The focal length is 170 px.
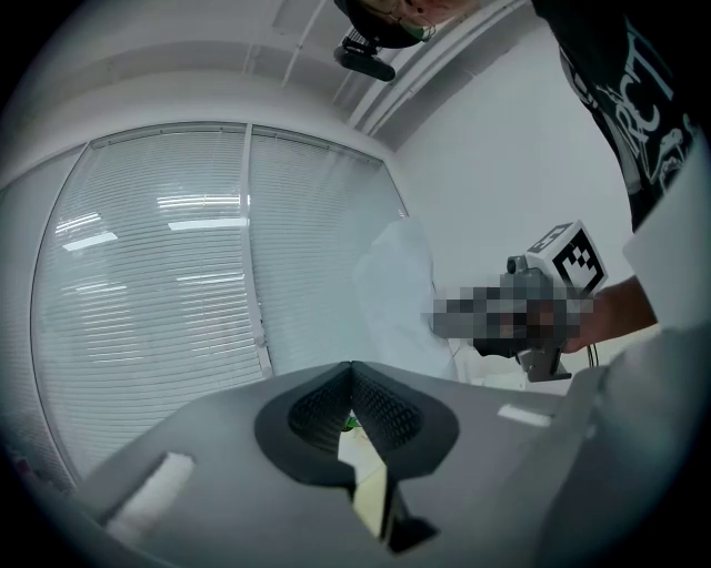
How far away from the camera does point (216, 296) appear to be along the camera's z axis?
45.2cm

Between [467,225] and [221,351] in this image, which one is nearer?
[221,351]

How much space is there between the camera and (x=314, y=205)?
771mm

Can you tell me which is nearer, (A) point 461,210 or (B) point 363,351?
(B) point 363,351

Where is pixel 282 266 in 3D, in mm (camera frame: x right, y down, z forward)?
(-282, -65, 615)

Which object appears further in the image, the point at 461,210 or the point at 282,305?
the point at 461,210

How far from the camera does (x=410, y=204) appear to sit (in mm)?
1221

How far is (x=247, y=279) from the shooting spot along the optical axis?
1.711ft

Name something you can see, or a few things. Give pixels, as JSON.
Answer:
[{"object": "sheet", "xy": [402, 300]}]

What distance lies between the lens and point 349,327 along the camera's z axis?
2.284ft

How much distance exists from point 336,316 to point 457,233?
99.9cm

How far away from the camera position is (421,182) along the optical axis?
1.211 meters

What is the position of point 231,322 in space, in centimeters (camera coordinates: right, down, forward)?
(-39.9, 12.5, 46.1)

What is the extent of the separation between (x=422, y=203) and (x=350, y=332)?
45.10 inches

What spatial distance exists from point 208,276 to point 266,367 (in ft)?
1.175

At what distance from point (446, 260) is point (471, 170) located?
691 mm

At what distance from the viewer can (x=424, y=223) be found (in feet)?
3.983

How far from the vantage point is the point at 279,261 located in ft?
2.012
